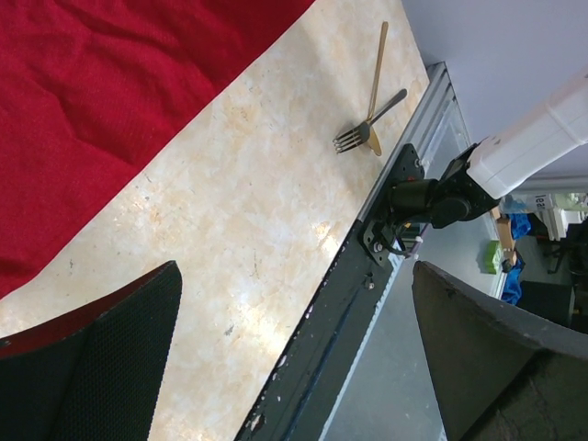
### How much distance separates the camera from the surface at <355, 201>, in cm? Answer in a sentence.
The surface at <355, 201> sits about 52.7 centimeters away.

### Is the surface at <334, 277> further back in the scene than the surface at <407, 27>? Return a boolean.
false

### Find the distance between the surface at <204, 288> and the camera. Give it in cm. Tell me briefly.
Close to 35.7 centimeters.

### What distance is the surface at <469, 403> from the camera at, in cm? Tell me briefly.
Around 10.0 centimeters.

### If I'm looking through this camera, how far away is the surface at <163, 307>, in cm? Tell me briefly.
About 12.8 centimeters from the camera.

